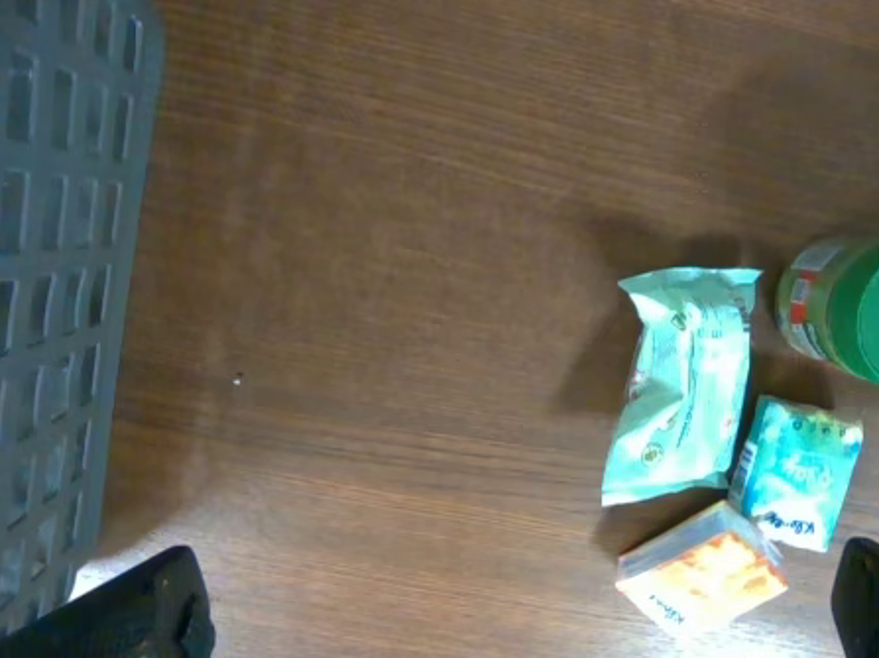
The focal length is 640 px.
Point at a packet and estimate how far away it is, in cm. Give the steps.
Pixel: (669, 456)
Endpoints: (670, 491), (690, 268)
Size in the image = √((690 - 670)² + (491 - 268)²) = 224 px
Real size ≈ 11.2 cm
Depth = focal length × real size / size in the image = 640 × 11.2 / 224 = 32.0 cm
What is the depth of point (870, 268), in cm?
26.7
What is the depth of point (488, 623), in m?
0.37
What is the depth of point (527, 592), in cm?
37.1
